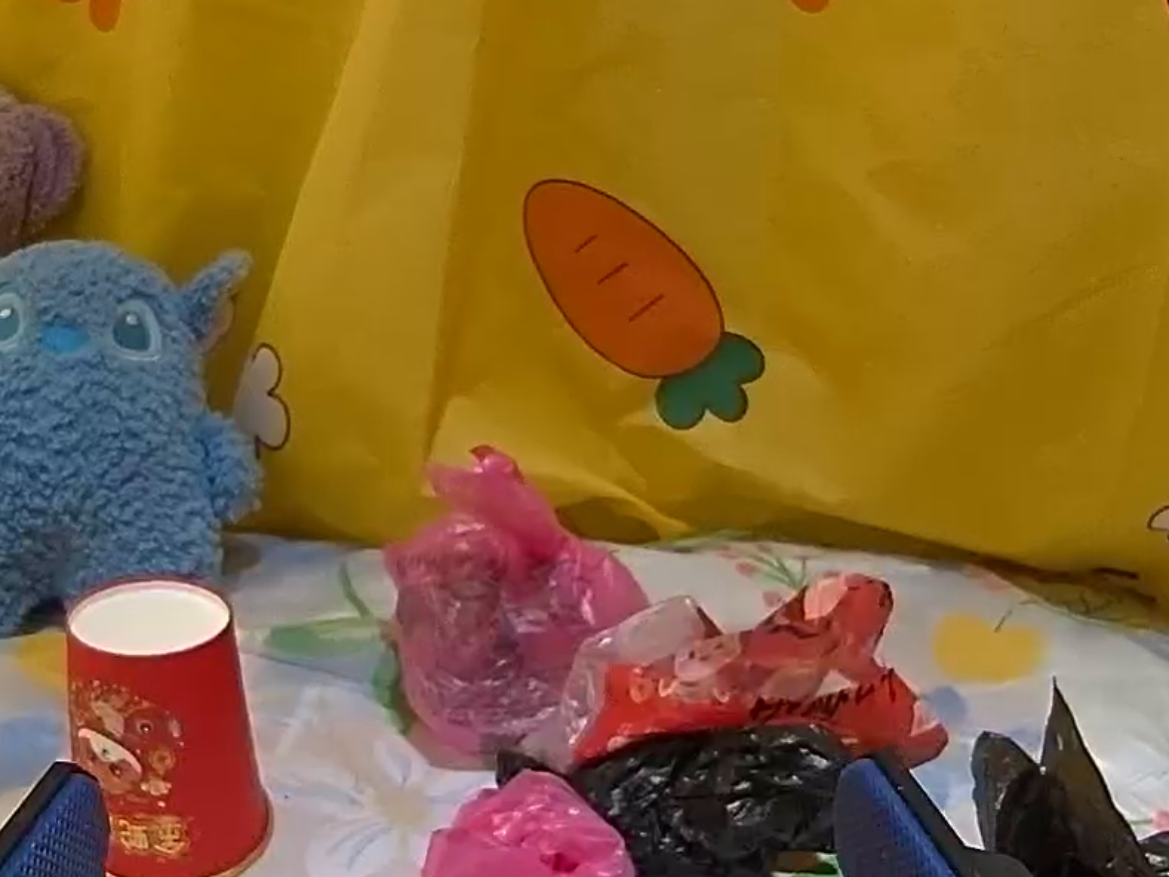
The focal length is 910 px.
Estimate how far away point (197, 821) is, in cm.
25.9
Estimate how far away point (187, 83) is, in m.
0.424
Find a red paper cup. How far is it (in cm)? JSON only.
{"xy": [166, 751], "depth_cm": 24.9}
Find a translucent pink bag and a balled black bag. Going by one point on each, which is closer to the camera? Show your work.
Translucent pink bag: pixel (500, 600), depth ≈ 33.3 cm
Balled black bag: pixel (707, 815), depth ≈ 24.3 cm
Depths: 24.3 < 33.3
Closer: balled black bag
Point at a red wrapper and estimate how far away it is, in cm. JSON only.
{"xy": [759, 689], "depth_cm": 26.2}
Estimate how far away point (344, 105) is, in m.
0.377
